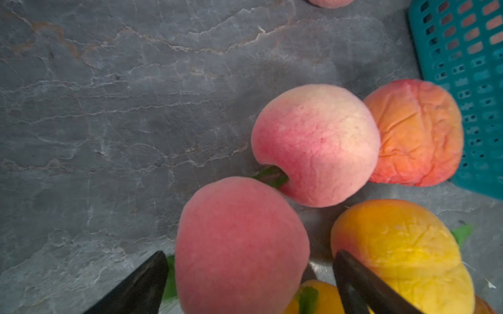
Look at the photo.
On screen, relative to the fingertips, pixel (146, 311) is lower.
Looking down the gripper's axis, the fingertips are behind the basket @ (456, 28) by 4.6 inches.
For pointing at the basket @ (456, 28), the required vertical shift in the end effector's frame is up.
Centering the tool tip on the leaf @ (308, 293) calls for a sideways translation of 1.5 inches to the right.
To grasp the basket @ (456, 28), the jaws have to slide right.
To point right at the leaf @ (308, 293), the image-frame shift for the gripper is down.
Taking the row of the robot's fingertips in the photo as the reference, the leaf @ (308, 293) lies below it.
